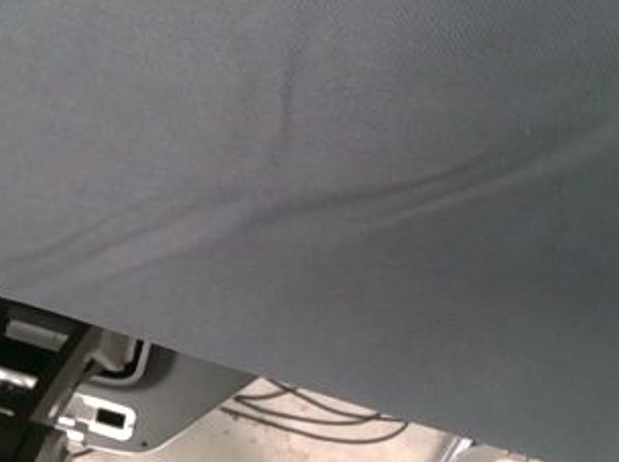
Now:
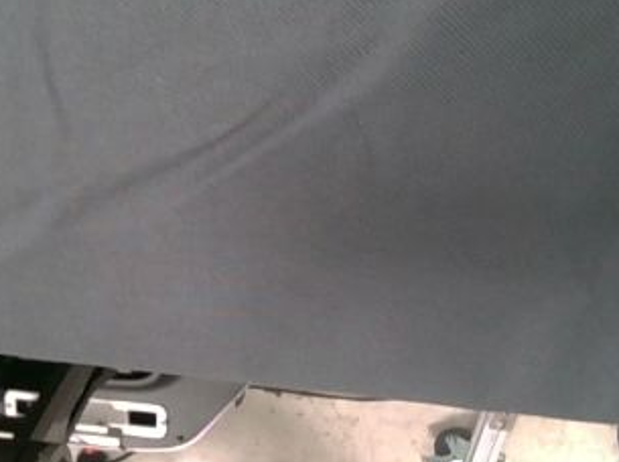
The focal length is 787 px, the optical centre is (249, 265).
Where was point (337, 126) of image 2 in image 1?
[540, 190]
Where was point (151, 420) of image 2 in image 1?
[118, 421]
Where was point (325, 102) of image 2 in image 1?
[537, 166]
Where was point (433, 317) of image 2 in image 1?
[566, 378]
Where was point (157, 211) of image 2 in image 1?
[344, 234]
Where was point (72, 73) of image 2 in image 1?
[311, 92]
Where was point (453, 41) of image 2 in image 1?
out of view
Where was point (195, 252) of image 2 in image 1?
[367, 278]
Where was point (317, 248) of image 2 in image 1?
[482, 296]
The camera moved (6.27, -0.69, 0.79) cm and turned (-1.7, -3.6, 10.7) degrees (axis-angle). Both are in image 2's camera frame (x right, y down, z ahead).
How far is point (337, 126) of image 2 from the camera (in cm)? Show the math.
Match in image 1: (540, 190)
Lens distortion: small
Corrected for the turn = (540, 190) rotated by (1.7, 3.6, -10.7) degrees = (577, 105)
Disparity in x = 577 - 337 = 240 px
Pixels from centre = 577 - 249 = 328 px
Depth = (focal length * move right - pixels from centre * move ahead) / disparity = (787 * 6.27 - 328 * 0.79) / 240 = (4934.49 - 259.12) / 240 = 4675.37 / 240 = 19.5 cm
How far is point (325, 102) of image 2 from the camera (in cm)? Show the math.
Match in image 1: (537, 166)
Lens distortion: small
Corrected for the turn = (537, 166) rotated by (1.7, 3.6, -10.7) degrees = (569, 81)
Disparity in x = 569 - 325 = 244 px
Pixels from centre = 569 - 249 = 320 px
Depth = (focal length * move right - pixels from centre * move ahead) / disparity = (787 * 6.27 - 320 * 0.79) / 244 = (4934.49 - 252.8) / 244 = 4681.69 / 244 = 19.2 cm
